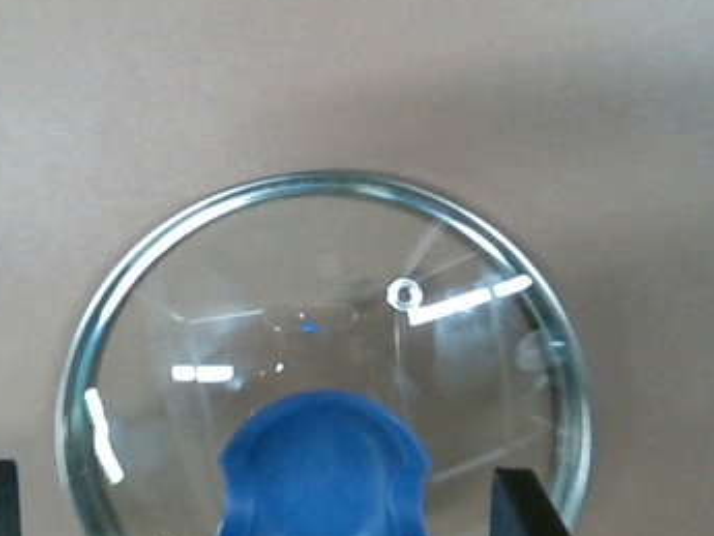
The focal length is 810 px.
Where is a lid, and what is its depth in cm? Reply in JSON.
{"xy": [307, 371], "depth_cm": 26.4}
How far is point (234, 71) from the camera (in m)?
0.256
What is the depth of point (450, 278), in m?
0.261
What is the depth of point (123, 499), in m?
0.268
